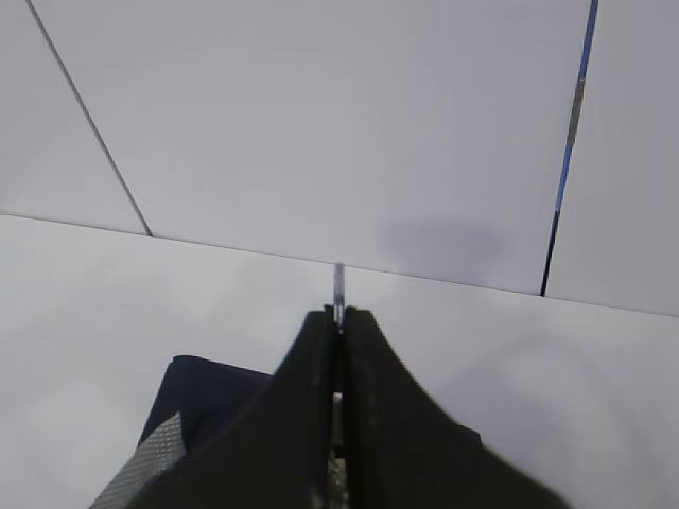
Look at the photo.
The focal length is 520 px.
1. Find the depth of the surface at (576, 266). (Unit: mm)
Around 392 mm
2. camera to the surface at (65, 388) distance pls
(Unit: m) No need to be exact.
Around 0.43 m
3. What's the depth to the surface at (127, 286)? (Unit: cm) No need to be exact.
Around 51 cm
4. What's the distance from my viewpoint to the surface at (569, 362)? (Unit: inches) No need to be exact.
Around 15 in
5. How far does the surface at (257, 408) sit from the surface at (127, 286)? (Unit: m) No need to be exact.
Around 0.47 m
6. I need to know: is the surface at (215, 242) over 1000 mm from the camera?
No
